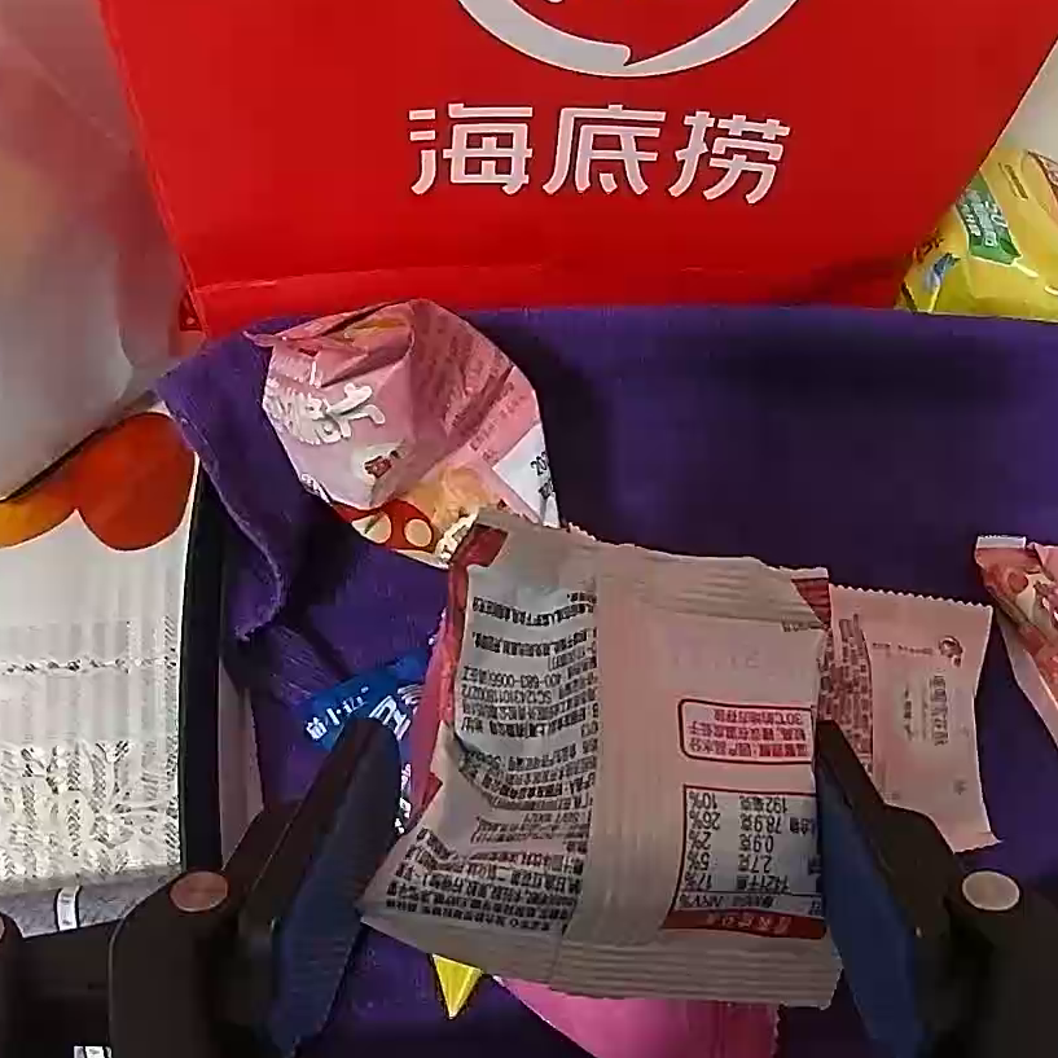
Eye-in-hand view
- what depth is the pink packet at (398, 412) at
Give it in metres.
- 0.159 m
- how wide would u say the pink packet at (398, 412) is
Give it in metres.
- 0.060 m
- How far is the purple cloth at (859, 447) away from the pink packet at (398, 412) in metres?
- 0.155 m
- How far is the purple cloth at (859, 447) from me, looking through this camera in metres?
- 0.248 m
